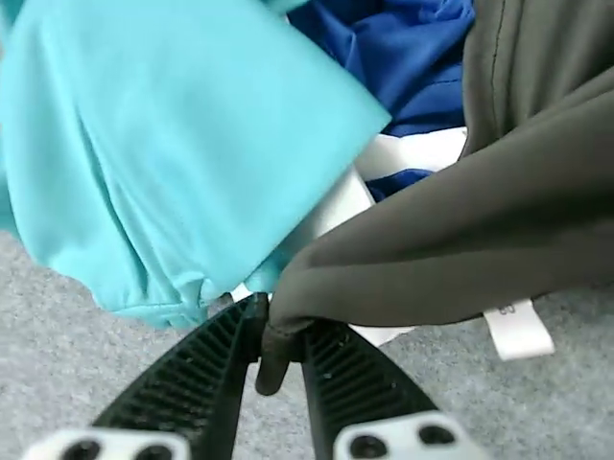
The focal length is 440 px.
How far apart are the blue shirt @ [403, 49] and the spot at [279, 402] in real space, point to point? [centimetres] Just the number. 16.0
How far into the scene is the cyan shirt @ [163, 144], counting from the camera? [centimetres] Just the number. 13.6
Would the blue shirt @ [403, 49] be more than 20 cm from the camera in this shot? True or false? false
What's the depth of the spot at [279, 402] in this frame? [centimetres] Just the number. 20.5
